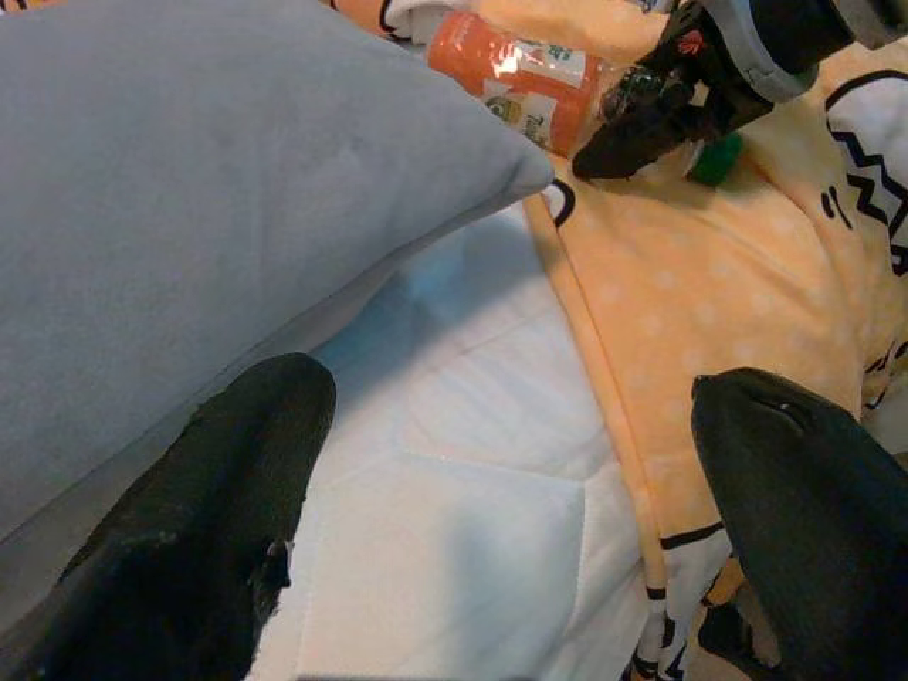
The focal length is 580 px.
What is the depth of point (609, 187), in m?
0.33
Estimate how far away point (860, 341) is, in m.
0.32
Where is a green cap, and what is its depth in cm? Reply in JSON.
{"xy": [717, 158], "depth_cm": 31.6}
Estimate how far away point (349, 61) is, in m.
0.21
